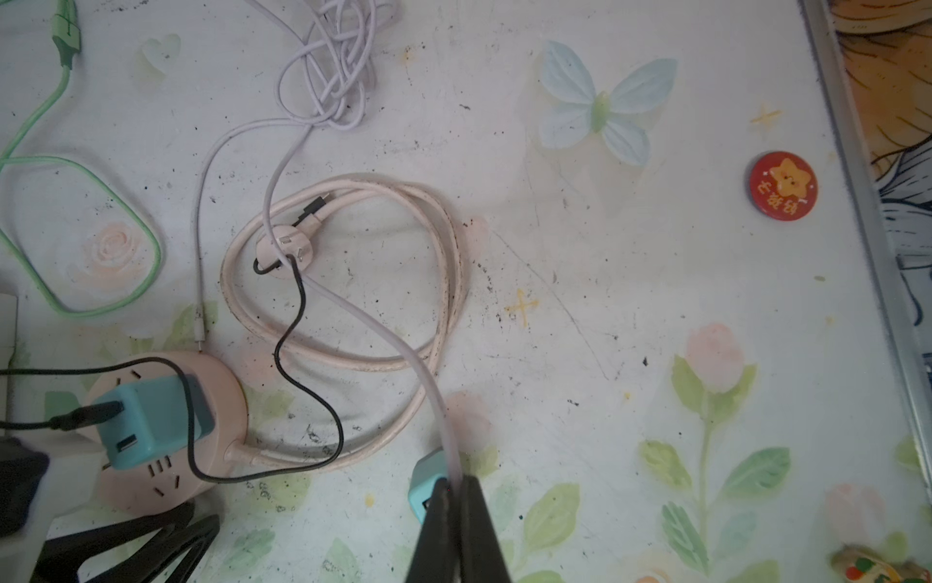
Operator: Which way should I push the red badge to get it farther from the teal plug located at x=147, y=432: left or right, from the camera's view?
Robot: Right
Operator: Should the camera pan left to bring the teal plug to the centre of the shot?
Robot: Yes
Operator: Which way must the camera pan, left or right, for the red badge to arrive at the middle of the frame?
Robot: Right
